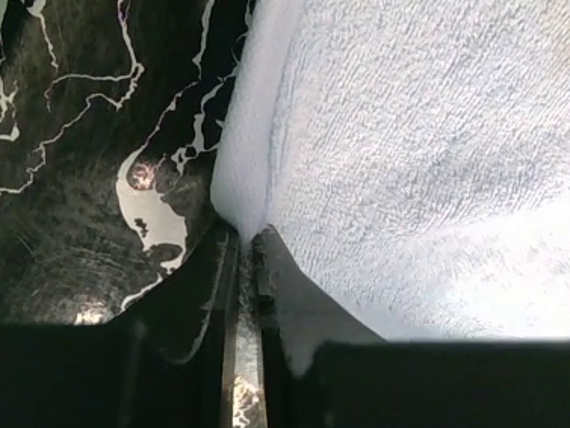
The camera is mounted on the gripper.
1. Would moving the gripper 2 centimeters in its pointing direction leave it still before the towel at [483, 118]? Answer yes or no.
Yes
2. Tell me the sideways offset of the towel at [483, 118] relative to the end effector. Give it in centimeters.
right by 6.7
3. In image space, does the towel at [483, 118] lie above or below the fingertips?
Above
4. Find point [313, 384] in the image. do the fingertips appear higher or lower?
Higher
